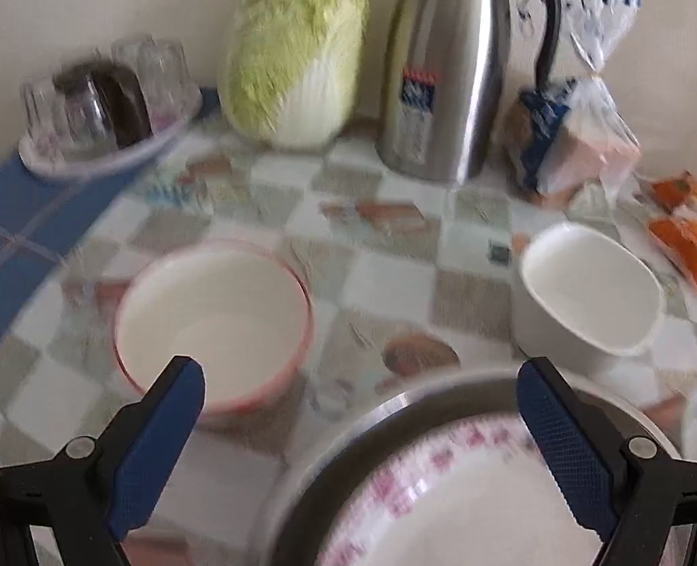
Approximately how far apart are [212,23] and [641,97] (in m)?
0.599

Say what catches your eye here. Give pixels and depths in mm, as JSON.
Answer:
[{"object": "red-rimmed bowl", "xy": [214, 317], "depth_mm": 281}, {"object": "floral plate", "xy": [469, 548], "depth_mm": 170}, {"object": "steel basin", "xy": [292, 487], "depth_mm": 161}]

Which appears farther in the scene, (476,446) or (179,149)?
(179,149)

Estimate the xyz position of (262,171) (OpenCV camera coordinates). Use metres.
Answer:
(-0.090, -0.114, 0.416)

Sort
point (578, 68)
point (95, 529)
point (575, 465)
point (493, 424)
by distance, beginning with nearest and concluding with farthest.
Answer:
point (95, 529) < point (575, 465) < point (493, 424) < point (578, 68)

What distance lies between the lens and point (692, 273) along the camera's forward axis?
323mm

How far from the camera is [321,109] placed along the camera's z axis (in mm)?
385

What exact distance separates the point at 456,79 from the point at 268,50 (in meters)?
0.176

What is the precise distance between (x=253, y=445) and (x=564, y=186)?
0.354 m

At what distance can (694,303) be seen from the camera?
31.7cm

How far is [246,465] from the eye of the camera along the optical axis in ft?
0.736

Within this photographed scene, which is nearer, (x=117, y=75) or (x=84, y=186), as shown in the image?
(x=117, y=75)

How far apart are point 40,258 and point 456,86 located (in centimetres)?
42.5

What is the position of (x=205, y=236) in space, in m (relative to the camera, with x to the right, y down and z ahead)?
(-0.125, -0.039, 0.347)

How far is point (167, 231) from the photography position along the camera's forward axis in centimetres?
34.8

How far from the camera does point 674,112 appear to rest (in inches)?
15.75

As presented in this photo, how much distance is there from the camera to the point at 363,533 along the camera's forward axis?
161mm

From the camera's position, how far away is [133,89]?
0.376 metres
